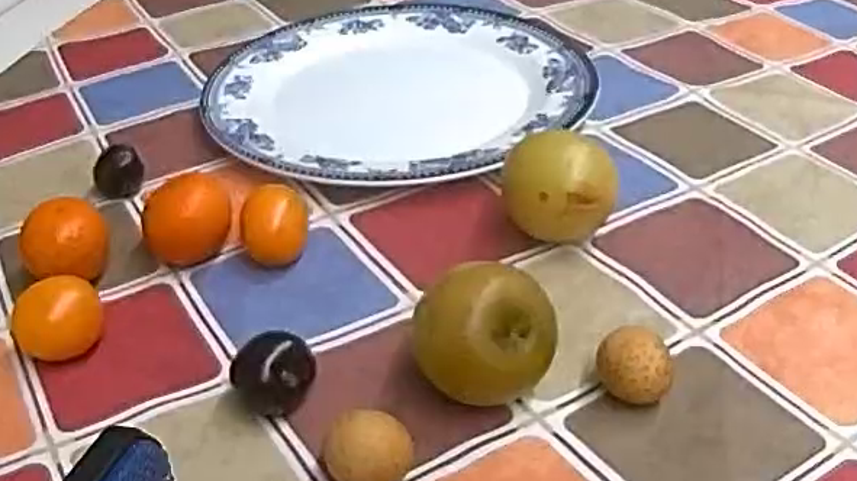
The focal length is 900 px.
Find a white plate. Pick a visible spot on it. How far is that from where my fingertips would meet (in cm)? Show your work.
Where the fingertips would meet: at (549, 414), depth ≈ 12.9 cm
White plate: at (399, 99), depth ≈ 49.1 cm
Ahead = object depth − fingertip depth = 49.1 − 12.9 = 36.2 cm
Right of the fingertips ≈ -8.0 cm
Down from the fingertips ≈ -7.5 cm
Total distance = √(ahead² + right² + down²) = √(36.2² + (-8.0)² + (-7.5)²) = 37.8 cm
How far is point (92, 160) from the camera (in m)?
0.431
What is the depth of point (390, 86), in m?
0.502
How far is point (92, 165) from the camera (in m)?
0.425
